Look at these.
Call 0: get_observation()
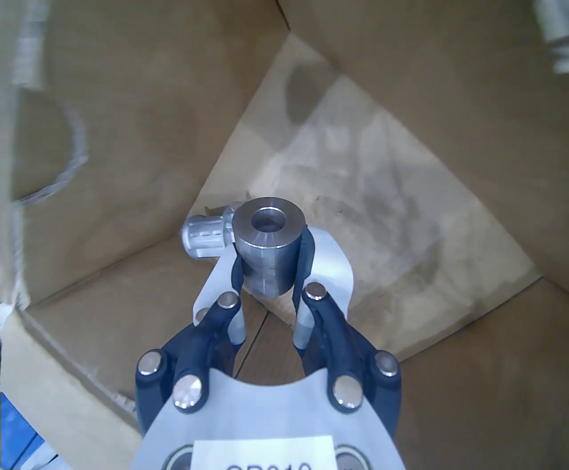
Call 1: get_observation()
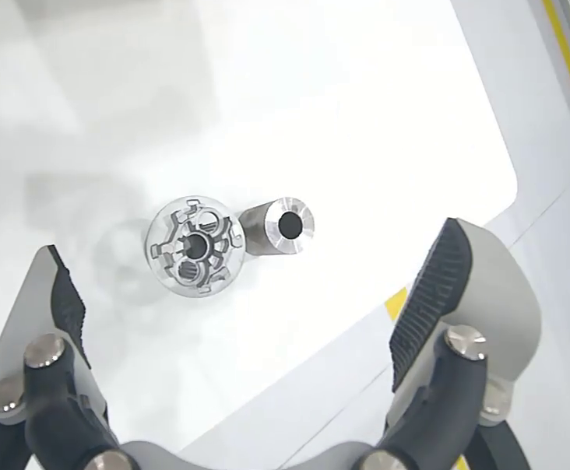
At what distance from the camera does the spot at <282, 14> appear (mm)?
~299 mm

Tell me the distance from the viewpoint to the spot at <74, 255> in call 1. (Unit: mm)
~227 mm

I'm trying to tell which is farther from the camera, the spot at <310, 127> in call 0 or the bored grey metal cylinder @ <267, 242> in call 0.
the spot at <310, 127> in call 0

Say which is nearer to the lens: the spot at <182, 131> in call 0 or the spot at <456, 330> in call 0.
the spot at <182, 131> in call 0

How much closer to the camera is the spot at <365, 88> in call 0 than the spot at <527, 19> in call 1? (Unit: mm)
1454 mm

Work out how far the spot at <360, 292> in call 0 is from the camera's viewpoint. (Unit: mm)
~217 mm

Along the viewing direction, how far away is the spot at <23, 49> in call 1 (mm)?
~215 mm

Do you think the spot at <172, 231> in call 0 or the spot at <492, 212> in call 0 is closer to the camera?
the spot at <492, 212> in call 0

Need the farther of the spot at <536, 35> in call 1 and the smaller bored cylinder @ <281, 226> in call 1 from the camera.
the spot at <536, 35> in call 1

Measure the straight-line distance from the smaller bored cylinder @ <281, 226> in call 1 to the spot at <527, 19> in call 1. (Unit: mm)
~1982 mm

